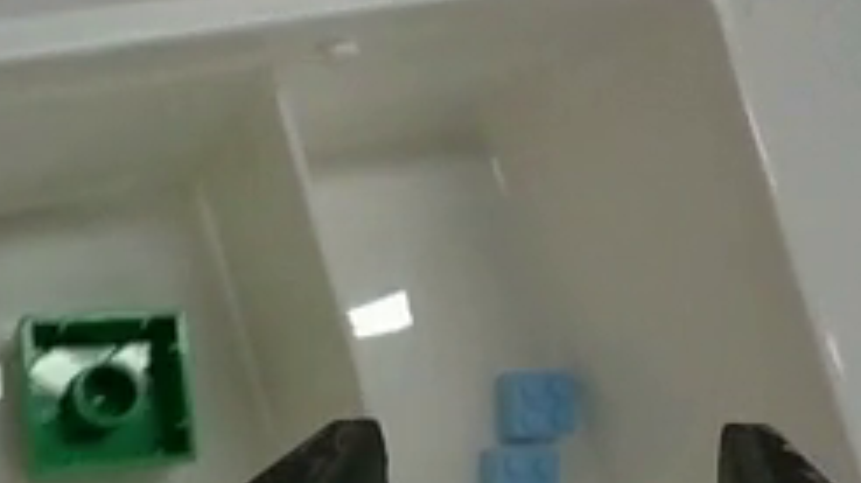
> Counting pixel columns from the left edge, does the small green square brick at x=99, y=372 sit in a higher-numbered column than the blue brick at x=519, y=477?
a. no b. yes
a.
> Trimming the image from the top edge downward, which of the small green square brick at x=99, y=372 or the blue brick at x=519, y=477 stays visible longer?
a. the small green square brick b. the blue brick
b.
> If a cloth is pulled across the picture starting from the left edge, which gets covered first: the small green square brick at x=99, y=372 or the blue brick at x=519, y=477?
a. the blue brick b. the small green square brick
b.
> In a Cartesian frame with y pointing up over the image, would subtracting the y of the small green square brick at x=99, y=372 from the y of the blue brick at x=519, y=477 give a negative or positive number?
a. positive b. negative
b.
